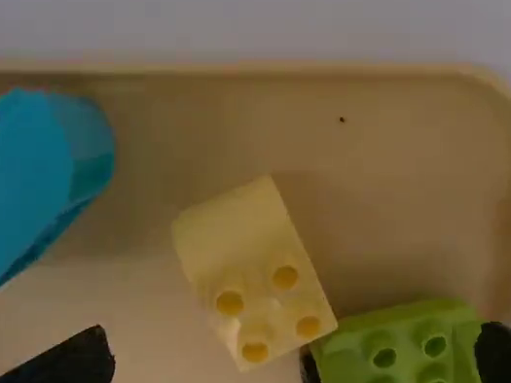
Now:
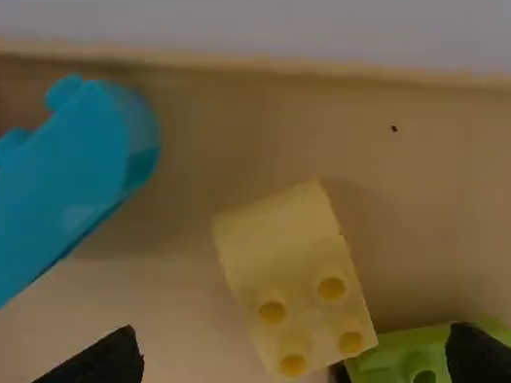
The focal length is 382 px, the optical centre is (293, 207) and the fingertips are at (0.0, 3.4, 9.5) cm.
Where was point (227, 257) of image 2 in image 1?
[184, 254]
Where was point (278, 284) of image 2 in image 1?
[234, 276]
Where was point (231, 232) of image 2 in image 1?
[188, 230]
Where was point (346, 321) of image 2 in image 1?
[303, 306]
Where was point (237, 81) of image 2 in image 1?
[187, 84]
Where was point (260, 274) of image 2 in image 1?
[216, 268]
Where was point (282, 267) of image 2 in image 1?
[237, 260]
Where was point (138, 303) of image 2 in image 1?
[108, 303]
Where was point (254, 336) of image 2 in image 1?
[215, 327]
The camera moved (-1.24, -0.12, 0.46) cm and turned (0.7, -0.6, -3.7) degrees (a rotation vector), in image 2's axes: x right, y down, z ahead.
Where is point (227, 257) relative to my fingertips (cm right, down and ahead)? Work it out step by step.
Match in image 1: (184, 254)
Lens distortion: small
Without the rotation = (184, 254) rotated by (-0.7, 0.6, 3.7) degrees = (185, 252)
Disparity in x = 185 - 227 = -42 px
Pixels from centre = 185 - 293 = -108 px
Depth = (focal length * move right - pixels from centre * move ahead) / disparity = (382 * (-1.24) - (-108) * 0.46) / (-42) = (-473.68 - (-49.68)) / (-42) = -424 / (-42) = 10.1 cm
Right of the camera = (x - centre x) * depth / focal length = (227 - 293) * 10.1 / 382 = -1.7 cm
Down from the camera = (y - centre y) * depth / focal length = (257 - 207) * 10.1 / 382 = 1.3 cm
Offset = (right, down, depth) - fingertips = (-1.7, 1.3, 10.1) - (0.0, 3.4, 9.5) = (-1.7, -2.1, 0.6) cm
Would the fingertips close on that exact spot? maybe
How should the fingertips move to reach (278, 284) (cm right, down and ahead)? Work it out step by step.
Match in image 1: (234, 276)
Lens distortion: small
Without the rotation = (234, 276) rotated by (-0.7, 0.6, 3.7) degrees = (233, 277)
Disparity in x = 233 - 278 = -45 px
Pixels from centre = 233 - 293 = -60 px
Depth = (focal length * move right - pixels from centre * move ahead) / disparity = (382 * (-1.24) - (-60) * 0.46) / (-45) = (-473.68 - (-27.6)) / (-45) = -446.08 / (-45) = 9.9 cm
Right of the camera = (x - centre x) * depth / focal length = (278 - 293) * 9.9 / 382 = -0.4 cm
Down from the camera = (y - centre y) * depth / focal length = (284 - 207) * 9.9 / 382 = 2.0 cm
Offset = (right, down, depth) - fingertips = (-0.4, 2.0, 9.9) - (0.0, 3.4, 9.5) = (-0.4, -1.4, 0.4) cm
Would the fingertips close on that exact spot? maybe
